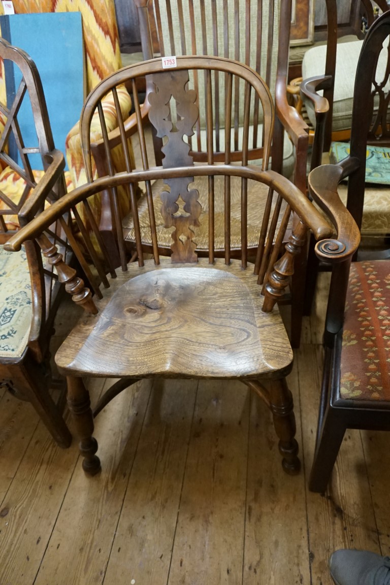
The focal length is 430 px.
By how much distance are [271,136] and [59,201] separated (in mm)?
538

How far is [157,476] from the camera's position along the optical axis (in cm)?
124

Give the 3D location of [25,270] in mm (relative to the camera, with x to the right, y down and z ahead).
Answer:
(-515, -65, 1290)

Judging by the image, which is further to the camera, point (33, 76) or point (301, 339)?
point (301, 339)

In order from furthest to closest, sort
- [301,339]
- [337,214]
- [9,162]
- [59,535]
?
[301,339] > [9,162] > [59,535] > [337,214]

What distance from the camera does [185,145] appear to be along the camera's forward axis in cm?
110

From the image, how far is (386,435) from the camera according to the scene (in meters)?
1.28

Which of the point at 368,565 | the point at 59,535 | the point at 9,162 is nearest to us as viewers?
the point at 368,565

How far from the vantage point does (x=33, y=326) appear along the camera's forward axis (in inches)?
43.3

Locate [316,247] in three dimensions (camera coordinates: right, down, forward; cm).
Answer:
(20, -7, 70)

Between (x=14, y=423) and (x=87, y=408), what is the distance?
18.1 inches

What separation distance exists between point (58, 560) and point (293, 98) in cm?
263

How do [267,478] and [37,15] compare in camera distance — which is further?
[37,15]

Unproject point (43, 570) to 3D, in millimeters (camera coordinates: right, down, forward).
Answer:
(-384, 704, 1080)

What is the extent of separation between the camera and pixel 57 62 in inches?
68.5

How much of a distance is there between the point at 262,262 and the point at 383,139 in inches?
27.9

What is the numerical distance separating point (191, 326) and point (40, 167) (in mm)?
1268

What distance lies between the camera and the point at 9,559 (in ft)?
3.62

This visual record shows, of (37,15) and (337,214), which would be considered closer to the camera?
(337,214)

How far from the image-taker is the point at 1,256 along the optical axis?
1.36 metres

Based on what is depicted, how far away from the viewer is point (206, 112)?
1.08m

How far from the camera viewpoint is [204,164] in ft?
3.83

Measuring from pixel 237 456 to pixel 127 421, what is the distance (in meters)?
0.37
